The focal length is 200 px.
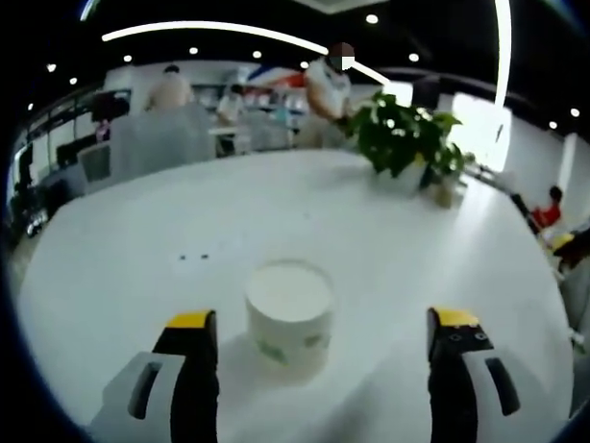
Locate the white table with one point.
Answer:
(132, 277)

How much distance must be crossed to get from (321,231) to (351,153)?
0.954 meters

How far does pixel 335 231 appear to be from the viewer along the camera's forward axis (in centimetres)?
33.8

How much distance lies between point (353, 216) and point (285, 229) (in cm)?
14.1

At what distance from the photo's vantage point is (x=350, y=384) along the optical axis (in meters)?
0.122

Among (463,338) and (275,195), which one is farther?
(275,195)

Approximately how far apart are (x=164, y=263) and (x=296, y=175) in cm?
46.8

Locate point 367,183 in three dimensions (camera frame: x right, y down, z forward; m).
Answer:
(0.229, -0.123, 0.615)

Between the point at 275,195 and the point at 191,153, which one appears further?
the point at 191,153

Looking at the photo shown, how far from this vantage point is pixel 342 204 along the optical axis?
0.443 meters

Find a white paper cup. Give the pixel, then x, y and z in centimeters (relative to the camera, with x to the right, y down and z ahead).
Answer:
[289,316], at (-0.4, 4.9, 9.7)

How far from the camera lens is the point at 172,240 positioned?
28.3 cm

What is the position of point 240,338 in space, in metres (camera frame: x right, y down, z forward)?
(-0.052, 0.105, 0.160)

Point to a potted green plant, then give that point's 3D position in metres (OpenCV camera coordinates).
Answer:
[406, 136], at (0.281, -0.220, 0.435)

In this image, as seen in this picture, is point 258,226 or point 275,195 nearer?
point 258,226

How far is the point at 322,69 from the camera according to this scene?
105.8 centimetres

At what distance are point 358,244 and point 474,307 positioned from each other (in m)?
0.205

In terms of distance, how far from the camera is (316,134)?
4.026 ft

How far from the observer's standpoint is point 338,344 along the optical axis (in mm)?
159

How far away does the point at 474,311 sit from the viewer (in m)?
0.169
